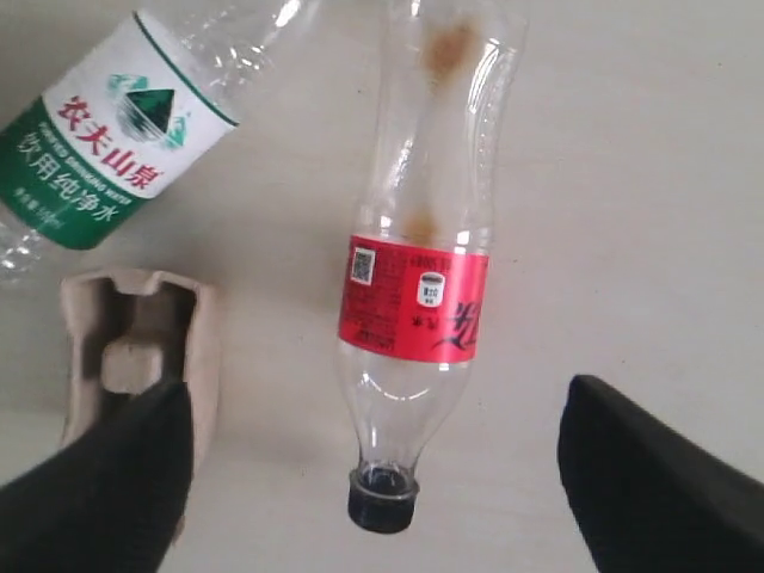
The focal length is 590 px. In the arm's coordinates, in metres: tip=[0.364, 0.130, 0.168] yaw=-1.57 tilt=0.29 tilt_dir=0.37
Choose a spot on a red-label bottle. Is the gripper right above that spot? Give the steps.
Red-label bottle: at (412, 310)
Going straight down, the gripper lands at: (404, 319)
Offset right in the picture ~ 0.003 m
Offset up in the picture ~ 0.003 m
Picture right, in the arm's axes = (cos(yaw), sin(yaw)) = (cos(-1.57), sin(-1.57)) = (0.001, -1.000)
Picture up, in the arm's axes = (-sin(yaw), cos(yaw)) = (1.000, 0.001)
Move = offset right * picture right + offset up * picture up = 0.003 * (0.001, -1.000) + 0.003 * (1.000, 0.001) = (0.003, -0.003) m
Target = tip + move = (0.364, 0.130) + (0.003, -0.003) = (0.367, 0.127) m
Length of the move = sqrt(0.003**2 + (-0.003)**2) = 0.004 m
Lined up (within 0.02 m)? 0.004 < 0.02, so yes
